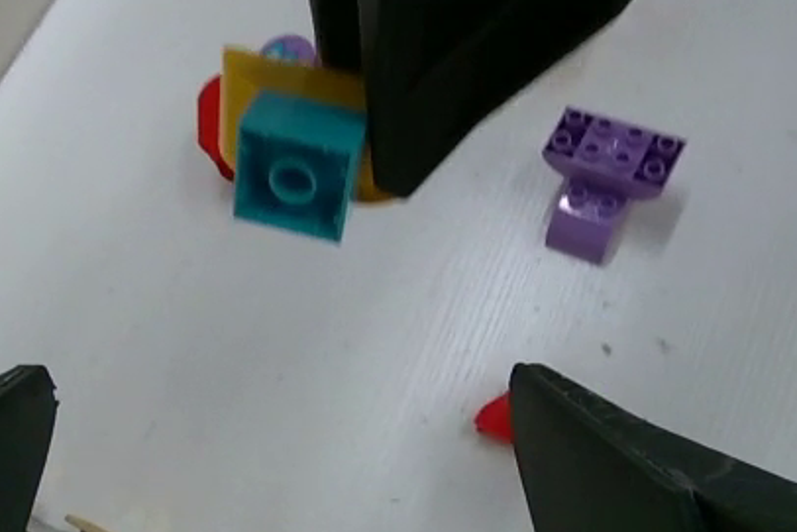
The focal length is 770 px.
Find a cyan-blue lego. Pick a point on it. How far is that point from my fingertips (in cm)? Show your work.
Where the fingertips would meet: pixel (273, 381), depth ≈ 14.9 cm
Cyan-blue lego: pixel (301, 148), depth ≈ 19.3 cm
Ahead = object depth - fingertip depth = 19.3 - 14.9 = 4.4 cm
Right of the fingertips ≈ 0.5 cm
Down from the fingertips ≈ -5.4 cm
Distance = sqrt(ahead^2 + right^2 + down^2) = sqrt(4.4^2 + 0.5^2 + (-5.4)^2) = 7.0 cm
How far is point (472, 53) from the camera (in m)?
0.188
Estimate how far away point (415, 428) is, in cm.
39.8
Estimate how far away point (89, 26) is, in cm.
60.3
